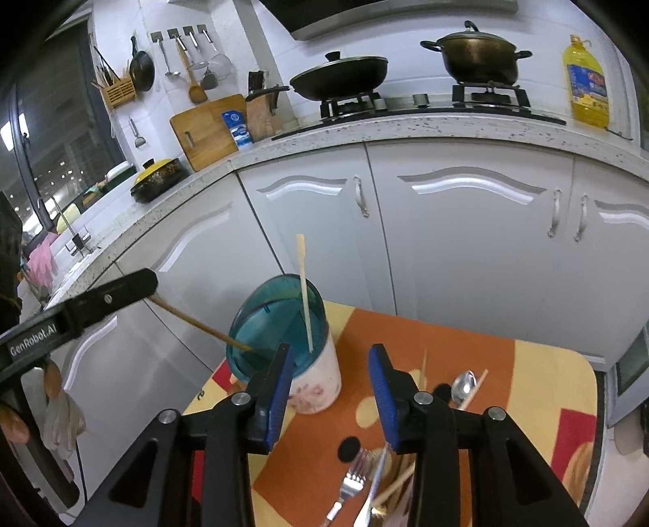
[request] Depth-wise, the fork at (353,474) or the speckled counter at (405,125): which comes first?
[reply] fork
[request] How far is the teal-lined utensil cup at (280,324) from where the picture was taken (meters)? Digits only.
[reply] 0.298
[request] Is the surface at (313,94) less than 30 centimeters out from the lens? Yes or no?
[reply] no
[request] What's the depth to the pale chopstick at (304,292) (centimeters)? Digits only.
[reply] 26.7
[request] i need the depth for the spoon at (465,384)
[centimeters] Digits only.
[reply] 25.1
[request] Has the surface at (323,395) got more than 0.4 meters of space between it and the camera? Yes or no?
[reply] no
